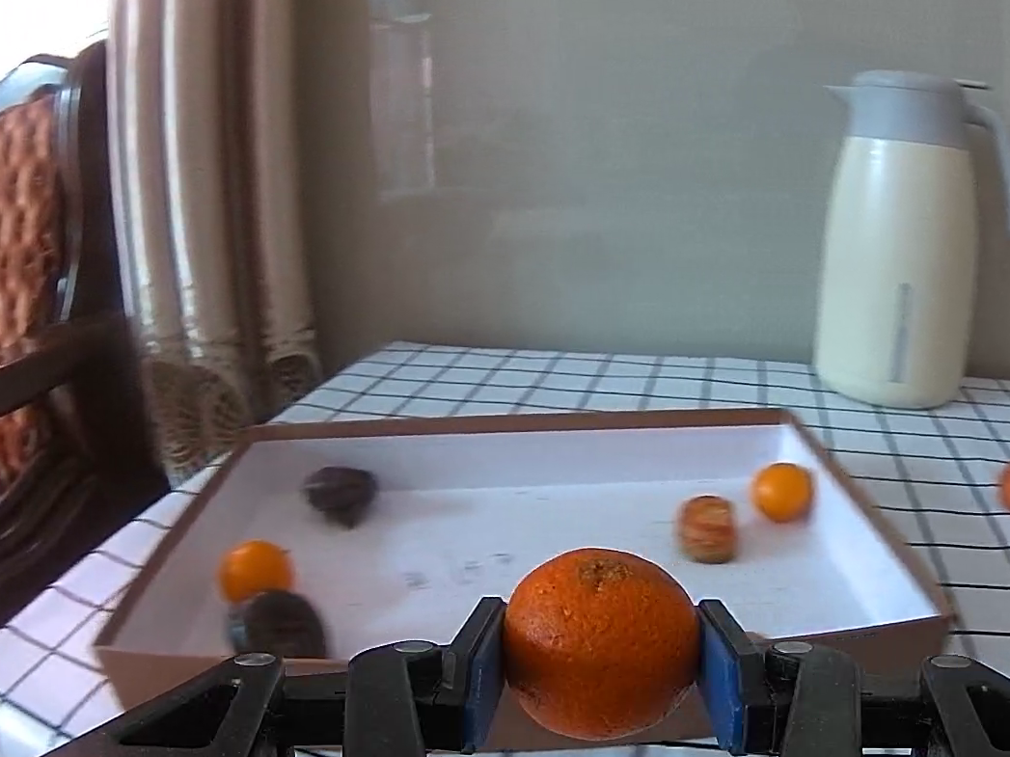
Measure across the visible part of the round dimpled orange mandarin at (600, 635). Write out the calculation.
Real span ≈ 3.7 cm
Opposite edges: (597, 741), (603, 549)
Apparent span = √((603 - 597)² + (741 - 549)²) = 192 px
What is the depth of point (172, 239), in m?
0.608
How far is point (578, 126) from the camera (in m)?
0.652
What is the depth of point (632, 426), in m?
0.433
